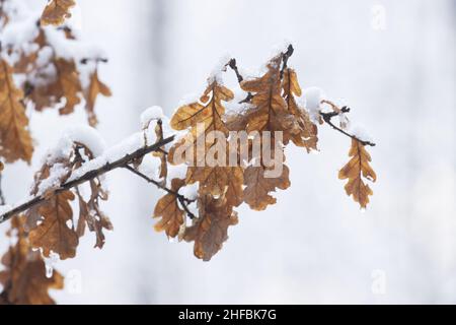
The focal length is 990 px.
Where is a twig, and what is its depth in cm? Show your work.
Location: (165, 189)
Opposite edges: (127, 165), (196, 216)
Size in pixels = sqrt((196 - 127)^2 + (216 - 165)^2) = 86 px
Physical size: about 8.1 cm
Depth = focal length * physical size / size in pixels = 990 * 8.1 / 86 = 93.2 cm
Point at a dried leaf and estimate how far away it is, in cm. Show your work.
Location: (299, 113)
Opposite edges: (286, 69), (309, 151)
Size in pixels = sqrt((309 - 286)^2 + (151 - 69)^2) = 85 px
Physical size: about 7.4 cm
Depth = focal length * physical size / size in pixels = 990 * 7.4 / 85 = 86.2 cm
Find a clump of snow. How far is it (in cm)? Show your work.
Location: (313, 101)
Opposite edges: (313, 87), (314, 120)
Size in pixels = sqrt((314 - 313)^2 + (120 - 87)^2) = 33 px
Physical size: about 2.9 cm
Depth = focal length * physical size / size in pixels = 990 * 2.9 / 33 = 87.0 cm
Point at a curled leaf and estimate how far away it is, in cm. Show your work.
Location: (358, 174)
Opposite edges: (356, 140), (362, 207)
Size in pixels = sqrt((362 - 356)^2 + (207 - 140)^2) = 67 px
Physical size: about 6.2 cm
Depth = focal length * physical size / size in pixels = 990 * 6.2 / 67 = 91.6 cm
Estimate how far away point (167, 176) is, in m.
0.95
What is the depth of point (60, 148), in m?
0.94
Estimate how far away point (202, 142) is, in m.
0.84
